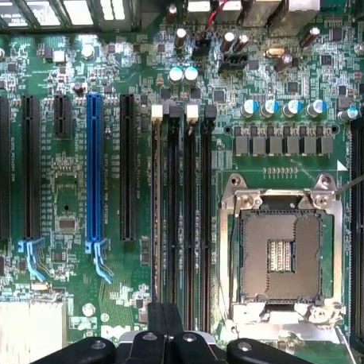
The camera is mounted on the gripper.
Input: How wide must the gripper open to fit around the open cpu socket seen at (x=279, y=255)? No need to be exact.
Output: approx. 8 cm
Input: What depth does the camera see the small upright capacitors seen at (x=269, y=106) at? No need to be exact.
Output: approx. 19 cm
